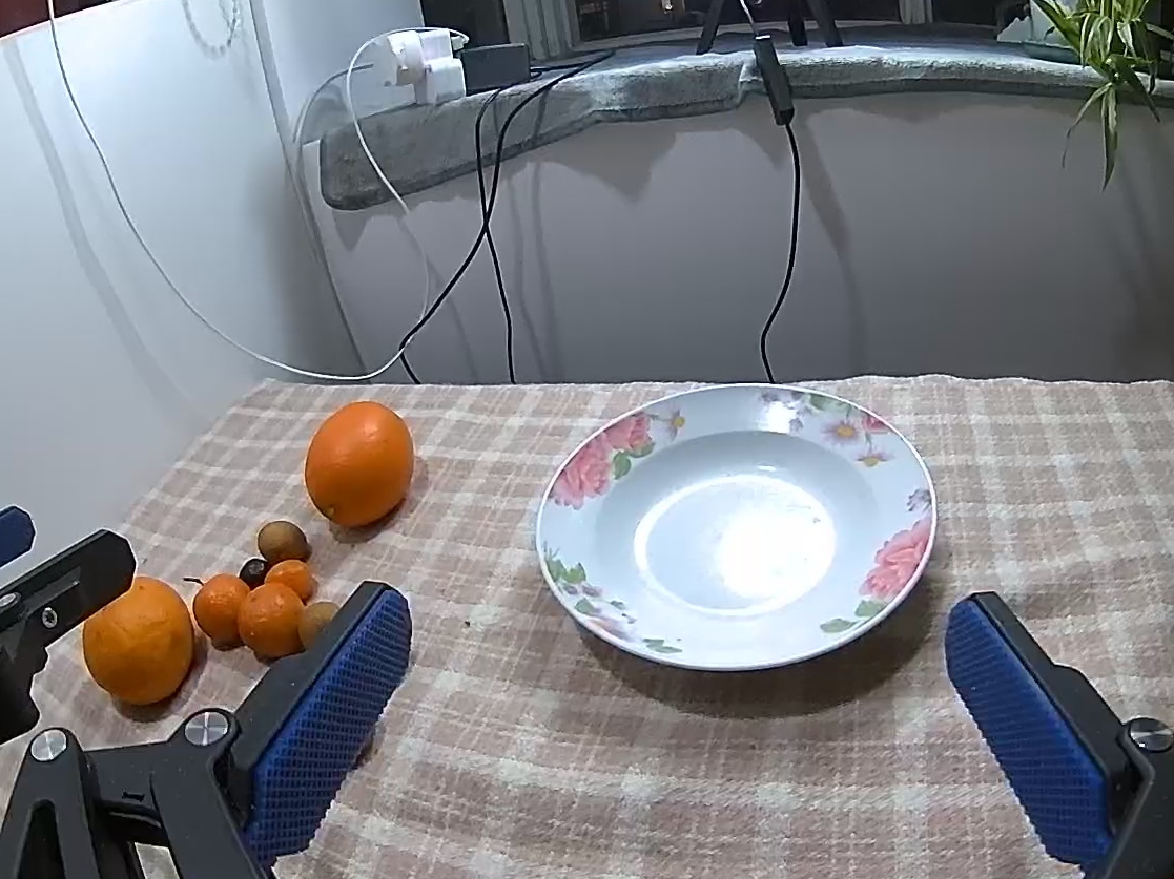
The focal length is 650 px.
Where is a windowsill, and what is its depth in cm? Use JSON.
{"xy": [879, 60], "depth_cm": 41.3}
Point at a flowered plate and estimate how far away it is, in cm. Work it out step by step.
Position in the image: (585, 523)
Opposite edges: (534, 528), (935, 528)
Size in the image = 935 - 534 = 401 px
Physical size ≈ 17.4 cm
Depth = focal length · physical size / size in the image = 650 · 17.4 / 401 = 28.2 cm
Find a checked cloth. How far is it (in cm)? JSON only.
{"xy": [774, 848], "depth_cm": 17.8}
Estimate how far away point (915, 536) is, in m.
0.253
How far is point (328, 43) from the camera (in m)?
0.564
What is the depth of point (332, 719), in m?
0.075
